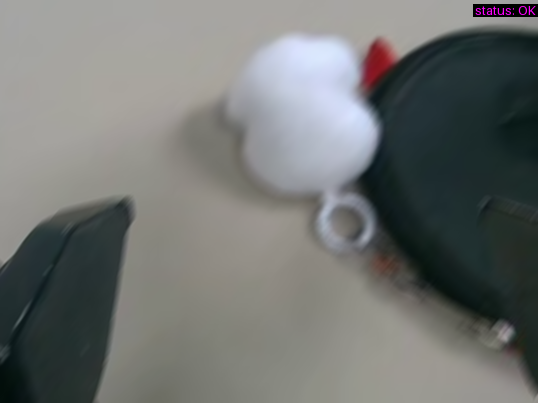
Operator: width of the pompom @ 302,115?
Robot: Approx. 0.047 m.
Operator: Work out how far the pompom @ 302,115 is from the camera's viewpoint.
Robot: Approx. 0.191 m.
